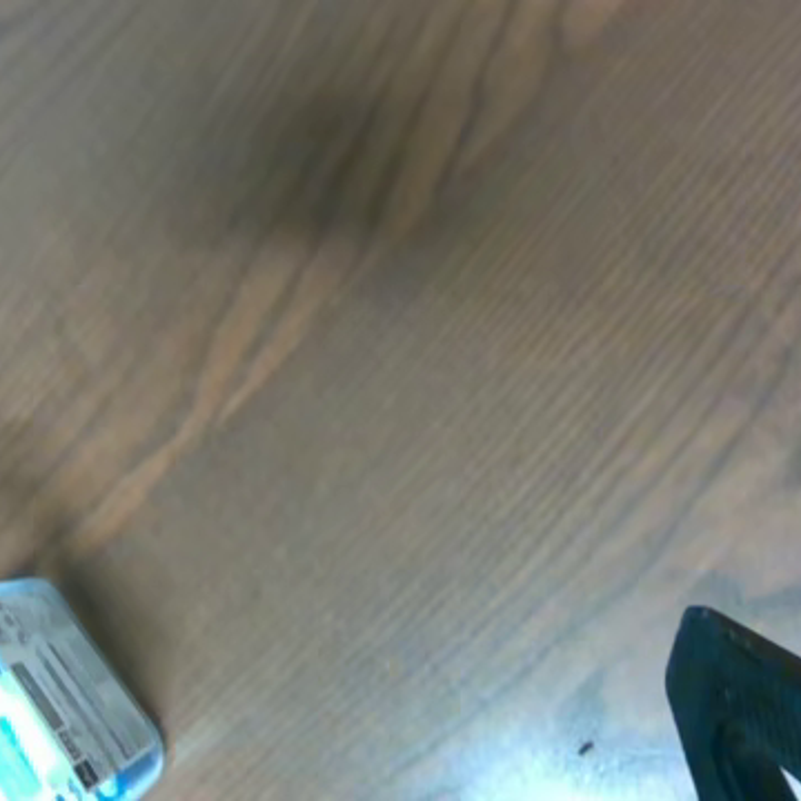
Q1. How far is the container near (54,737) from the fingertips, broken down into sideways, up-down and forward-back, in centimetres?
A1. Left 9.9 centimetres, down 16.2 centimetres and forward 12.4 centimetres.

